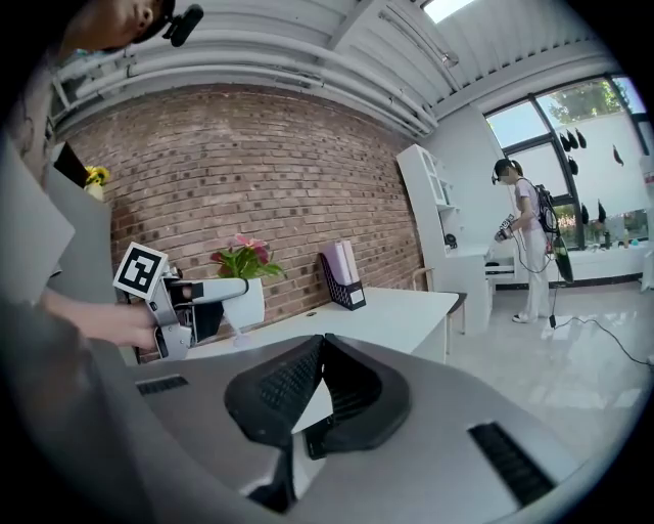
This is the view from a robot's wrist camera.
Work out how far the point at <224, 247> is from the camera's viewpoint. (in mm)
693 mm.
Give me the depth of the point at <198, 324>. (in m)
The depth is 0.196 m.
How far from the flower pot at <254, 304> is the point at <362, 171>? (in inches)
They're about 53.8 in apart.
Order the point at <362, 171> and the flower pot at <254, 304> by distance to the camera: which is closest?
It's the flower pot at <254, 304>.
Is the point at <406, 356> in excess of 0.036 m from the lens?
Yes
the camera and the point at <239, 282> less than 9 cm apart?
No
